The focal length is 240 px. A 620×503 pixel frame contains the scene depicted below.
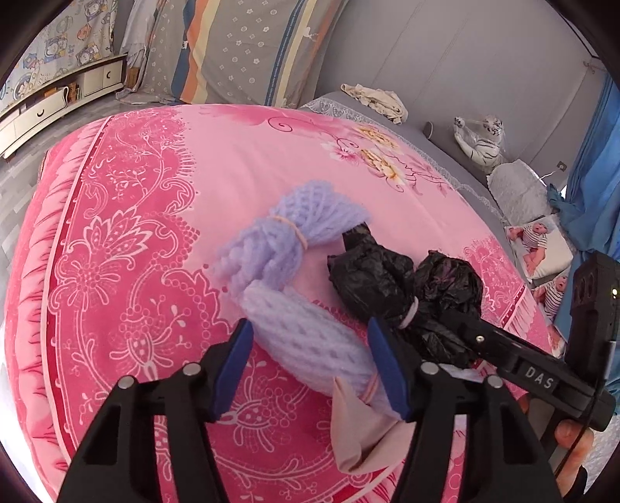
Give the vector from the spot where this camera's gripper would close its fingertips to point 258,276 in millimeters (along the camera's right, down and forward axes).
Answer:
(-28, -28, -1)

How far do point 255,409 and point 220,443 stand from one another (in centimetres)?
2.7

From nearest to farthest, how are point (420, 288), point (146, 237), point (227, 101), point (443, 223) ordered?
point (146, 237)
point (420, 288)
point (443, 223)
point (227, 101)

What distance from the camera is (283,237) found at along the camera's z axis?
142 mm

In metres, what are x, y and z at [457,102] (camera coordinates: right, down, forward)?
(1.297, -1.416, 1.437)

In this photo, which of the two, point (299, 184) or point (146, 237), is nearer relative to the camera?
point (146, 237)

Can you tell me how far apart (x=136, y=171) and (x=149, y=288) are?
0.13 meters

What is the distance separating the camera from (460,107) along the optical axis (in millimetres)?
1456

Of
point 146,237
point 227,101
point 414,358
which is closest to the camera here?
point 414,358

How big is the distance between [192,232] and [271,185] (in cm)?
9.5

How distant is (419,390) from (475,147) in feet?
7.35

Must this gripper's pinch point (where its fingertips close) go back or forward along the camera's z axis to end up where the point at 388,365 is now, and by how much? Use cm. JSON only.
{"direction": "back", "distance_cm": 4.3}

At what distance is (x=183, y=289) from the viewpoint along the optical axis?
0.13 metres

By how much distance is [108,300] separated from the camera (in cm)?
10.2

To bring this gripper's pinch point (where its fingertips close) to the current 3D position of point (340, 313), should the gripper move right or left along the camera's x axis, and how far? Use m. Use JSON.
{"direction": "right", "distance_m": 0.021}

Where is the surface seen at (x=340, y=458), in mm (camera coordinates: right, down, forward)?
(16, 103, 93)

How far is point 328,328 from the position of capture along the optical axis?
11.8 centimetres

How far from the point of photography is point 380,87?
1583 mm

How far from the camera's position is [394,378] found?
0.08 m

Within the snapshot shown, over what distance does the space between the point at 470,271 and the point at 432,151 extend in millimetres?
1522

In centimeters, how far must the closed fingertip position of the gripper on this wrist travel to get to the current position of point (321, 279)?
5.0

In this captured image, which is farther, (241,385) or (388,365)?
(241,385)

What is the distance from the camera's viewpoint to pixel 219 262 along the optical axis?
15.0cm

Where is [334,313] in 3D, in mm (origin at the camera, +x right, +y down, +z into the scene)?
(17, 35, 161)

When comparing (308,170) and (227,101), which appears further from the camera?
(227,101)

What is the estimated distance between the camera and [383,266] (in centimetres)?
14.6

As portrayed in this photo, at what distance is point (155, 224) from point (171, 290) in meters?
0.06
